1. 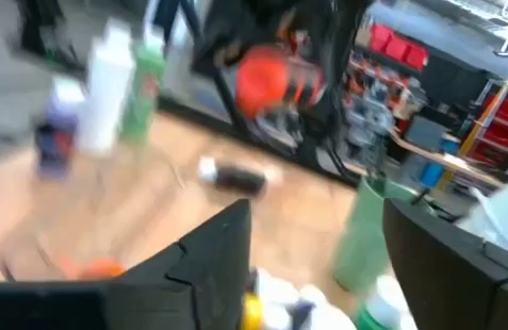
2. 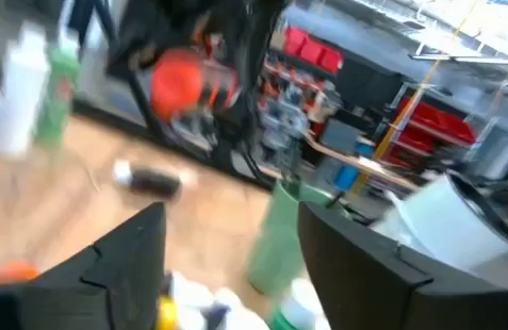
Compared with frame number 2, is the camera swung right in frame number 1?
no
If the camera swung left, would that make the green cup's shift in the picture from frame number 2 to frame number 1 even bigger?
yes
